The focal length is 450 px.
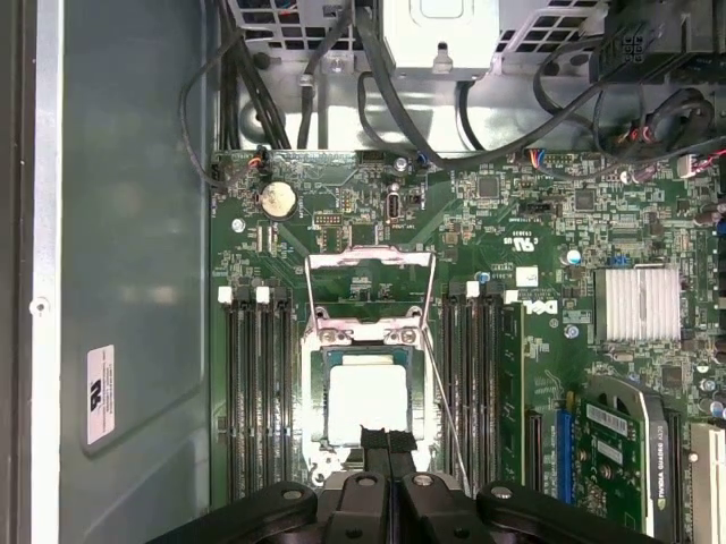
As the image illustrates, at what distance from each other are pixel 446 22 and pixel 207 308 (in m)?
0.189

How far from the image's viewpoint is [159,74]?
0.647 ft

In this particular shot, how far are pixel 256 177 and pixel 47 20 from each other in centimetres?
15.2

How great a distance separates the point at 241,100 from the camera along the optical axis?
0.279 m

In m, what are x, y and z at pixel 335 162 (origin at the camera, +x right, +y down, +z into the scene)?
(-0.015, -0.068, 0.264)

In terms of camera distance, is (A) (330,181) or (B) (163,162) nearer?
(B) (163,162)

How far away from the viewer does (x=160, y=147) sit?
0.199 metres

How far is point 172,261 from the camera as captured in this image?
213mm

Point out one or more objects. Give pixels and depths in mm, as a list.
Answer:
- thin lever [442,396]: 260 mm
- green motherboard [511,226]: 266 mm
- graphics card [613,442]: 214 mm
- socket [366,338]: 257 mm
- cpu [366,402]: 254 mm

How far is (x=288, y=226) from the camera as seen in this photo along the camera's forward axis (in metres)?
0.263

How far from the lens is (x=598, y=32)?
251 millimetres

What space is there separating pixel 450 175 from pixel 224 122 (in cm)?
14.3

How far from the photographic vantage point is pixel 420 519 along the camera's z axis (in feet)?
0.310

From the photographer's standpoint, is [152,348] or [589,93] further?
[589,93]

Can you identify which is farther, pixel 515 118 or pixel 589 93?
pixel 515 118

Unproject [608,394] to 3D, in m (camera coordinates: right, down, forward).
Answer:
(0.124, 0.058, 0.224)

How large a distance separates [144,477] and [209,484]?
8.6 cm

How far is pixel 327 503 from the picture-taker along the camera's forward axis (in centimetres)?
10.9
